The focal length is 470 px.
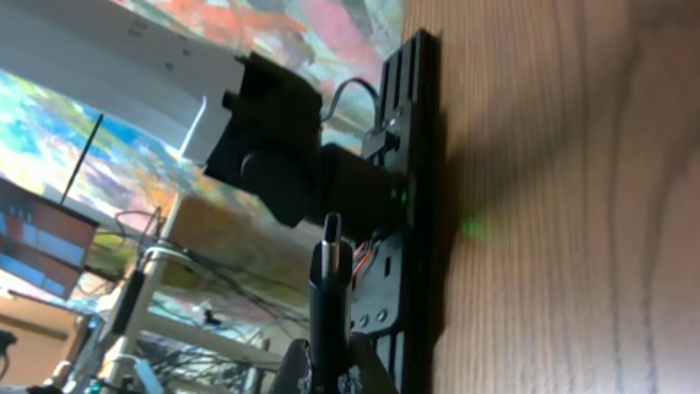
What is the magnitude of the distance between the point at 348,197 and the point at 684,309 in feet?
0.637

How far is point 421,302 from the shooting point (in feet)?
1.043

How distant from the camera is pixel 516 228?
0.946ft

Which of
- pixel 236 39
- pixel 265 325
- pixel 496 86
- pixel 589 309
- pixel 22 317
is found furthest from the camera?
pixel 22 317

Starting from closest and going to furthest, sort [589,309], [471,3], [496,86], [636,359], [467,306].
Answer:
1. [636,359]
2. [589,309]
3. [467,306]
4. [496,86]
5. [471,3]

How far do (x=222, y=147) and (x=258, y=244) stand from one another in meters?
1.400

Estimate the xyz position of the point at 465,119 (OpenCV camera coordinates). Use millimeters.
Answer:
(90, -61, 376)

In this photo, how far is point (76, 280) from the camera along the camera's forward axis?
6.064ft

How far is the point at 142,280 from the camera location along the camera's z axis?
1345 mm

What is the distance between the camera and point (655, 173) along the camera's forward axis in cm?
23.1

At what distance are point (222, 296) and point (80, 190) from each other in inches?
30.31

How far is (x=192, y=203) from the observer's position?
4.863 ft

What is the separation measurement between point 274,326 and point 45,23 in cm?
210.8

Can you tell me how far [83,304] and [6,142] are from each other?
121.6 cm

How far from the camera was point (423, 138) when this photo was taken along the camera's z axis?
0.389 m

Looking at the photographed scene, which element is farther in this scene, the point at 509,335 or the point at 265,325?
the point at 265,325

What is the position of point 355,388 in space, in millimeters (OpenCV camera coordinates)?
(1, 31, 76)

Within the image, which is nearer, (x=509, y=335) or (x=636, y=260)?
(x=636, y=260)

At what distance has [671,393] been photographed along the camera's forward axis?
18.7 cm

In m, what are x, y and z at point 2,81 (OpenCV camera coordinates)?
(-0.905, -0.301, 1.155)

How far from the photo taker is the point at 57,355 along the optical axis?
3.160 metres

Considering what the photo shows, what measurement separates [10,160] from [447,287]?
165.7cm

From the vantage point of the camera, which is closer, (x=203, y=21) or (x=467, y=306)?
(x=467, y=306)
